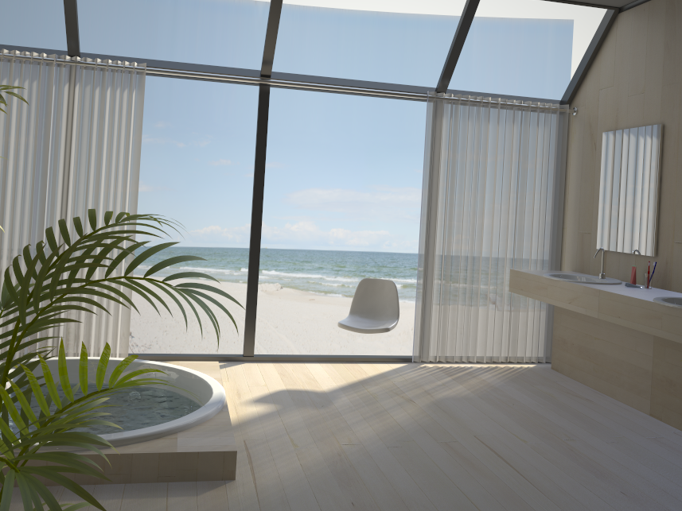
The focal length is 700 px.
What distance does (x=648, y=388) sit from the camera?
4464 mm

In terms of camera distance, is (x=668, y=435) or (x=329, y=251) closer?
(x=668, y=435)

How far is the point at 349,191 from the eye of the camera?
15.6 meters

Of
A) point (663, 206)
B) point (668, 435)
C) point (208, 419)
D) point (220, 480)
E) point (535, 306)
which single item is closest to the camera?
point (220, 480)

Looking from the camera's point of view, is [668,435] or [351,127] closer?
[668,435]

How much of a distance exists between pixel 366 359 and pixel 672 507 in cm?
269

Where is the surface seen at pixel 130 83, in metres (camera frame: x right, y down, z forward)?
(-1.47, -1.20, 4.85)

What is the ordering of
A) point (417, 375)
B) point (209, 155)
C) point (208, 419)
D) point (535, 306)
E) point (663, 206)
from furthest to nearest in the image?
1. point (209, 155)
2. point (535, 306)
3. point (417, 375)
4. point (663, 206)
5. point (208, 419)

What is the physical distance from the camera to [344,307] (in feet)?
51.8

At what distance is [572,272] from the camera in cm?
544

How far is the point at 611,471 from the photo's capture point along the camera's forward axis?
3458 millimetres

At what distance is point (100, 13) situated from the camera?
46.0 feet

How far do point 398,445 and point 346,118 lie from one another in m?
12.5

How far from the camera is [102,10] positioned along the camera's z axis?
14037 millimetres

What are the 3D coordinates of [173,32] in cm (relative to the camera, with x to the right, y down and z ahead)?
(-355, -474, 1465)

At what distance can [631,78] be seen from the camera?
4869 millimetres

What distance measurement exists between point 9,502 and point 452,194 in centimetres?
453

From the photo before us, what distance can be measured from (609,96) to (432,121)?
1317 millimetres

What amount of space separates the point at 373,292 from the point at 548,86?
11.6 m

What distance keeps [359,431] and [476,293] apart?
2046mm

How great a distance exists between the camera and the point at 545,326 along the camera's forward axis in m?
5.66

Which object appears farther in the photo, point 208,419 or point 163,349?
point 163,349

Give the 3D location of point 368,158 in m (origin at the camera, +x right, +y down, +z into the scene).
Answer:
(0.62, -2.16, 15.56)
